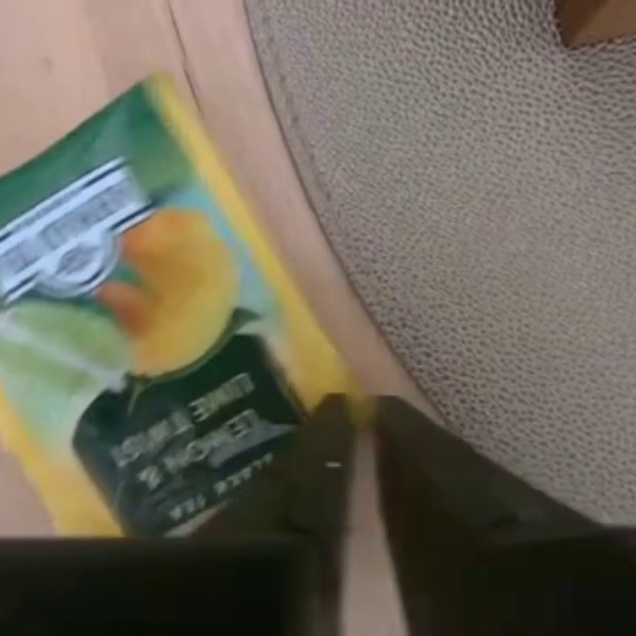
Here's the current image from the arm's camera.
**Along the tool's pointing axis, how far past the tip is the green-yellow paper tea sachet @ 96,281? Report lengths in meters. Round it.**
0.01 meters.

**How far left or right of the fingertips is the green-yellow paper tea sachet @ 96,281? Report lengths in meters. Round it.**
0.05 meters to the left.

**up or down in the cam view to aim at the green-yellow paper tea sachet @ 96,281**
Up.

